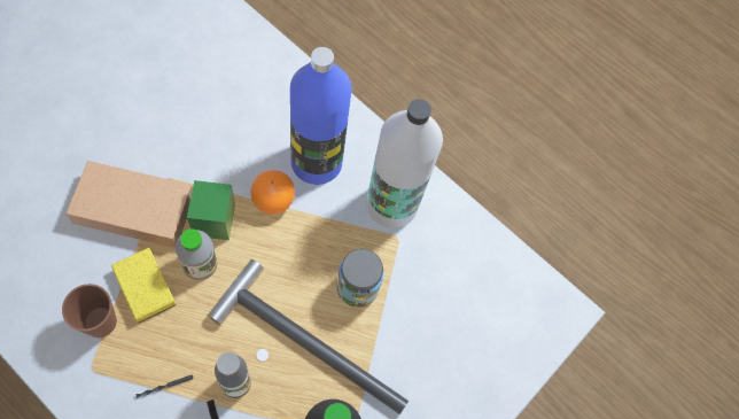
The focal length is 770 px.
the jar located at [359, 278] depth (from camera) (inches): 44.5
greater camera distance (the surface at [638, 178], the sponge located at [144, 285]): surface at [638, 178]
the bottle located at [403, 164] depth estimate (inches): 41.7
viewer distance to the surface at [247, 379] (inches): 42.7
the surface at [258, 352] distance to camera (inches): 46.0
